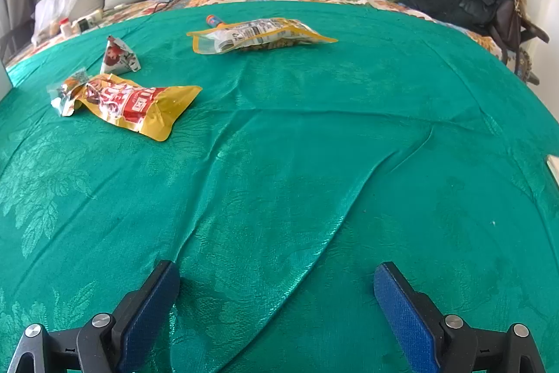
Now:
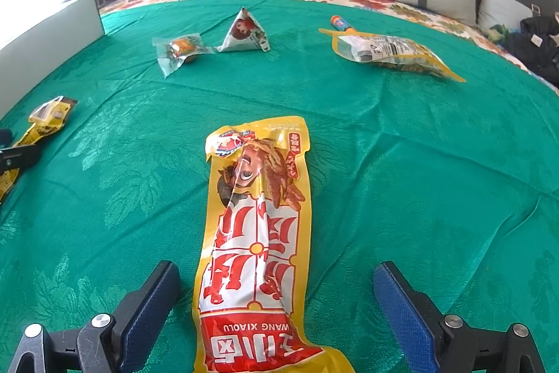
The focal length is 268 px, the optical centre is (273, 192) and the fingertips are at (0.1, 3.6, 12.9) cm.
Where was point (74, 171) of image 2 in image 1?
out of view
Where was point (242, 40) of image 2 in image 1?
[114, 66]
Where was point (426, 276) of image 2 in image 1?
[287, 232]
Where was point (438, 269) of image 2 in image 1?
[301, 223]
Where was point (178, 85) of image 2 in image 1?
[68, 121]
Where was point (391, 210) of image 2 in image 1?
[244, 178]
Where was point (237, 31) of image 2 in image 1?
[108, 58]
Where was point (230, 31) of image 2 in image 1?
[104, 60]
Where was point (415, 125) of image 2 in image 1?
[276, 95]
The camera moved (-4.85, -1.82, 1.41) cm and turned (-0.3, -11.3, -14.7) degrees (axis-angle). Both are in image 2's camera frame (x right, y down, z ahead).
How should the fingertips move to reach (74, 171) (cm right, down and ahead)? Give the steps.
In image 1: out of view, so can't triangulate
Depth by eye ≈ 16.0 cm
Right of the camera ≈ -14.9 cm
Down from the camera ≈ -1.6 cm
From the fingertips = (right, down, depth) - fingertips = (-14.9, -1.6, 16.0) - (0.1, 3.6, 12.9) = (-15.0, -5.2, 3.1) cm
Between the fingers? no
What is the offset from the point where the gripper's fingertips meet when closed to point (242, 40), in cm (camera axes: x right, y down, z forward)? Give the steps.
In image 1: (114, 66)
Lens distortion: too large to triangulate
Depth by eye ≈ 24.7 cm
Right of the camera ≈ -3.2 cm
Down from the camera ≈ -15.9 cm
From the fingertips = (right, down, depth) - fingertips = (-3.2, -15.9, 24.7) - (0.1, 3.6, 12.9) = (-3.3, -19.5, 11.8) cm
Between the fingers? no
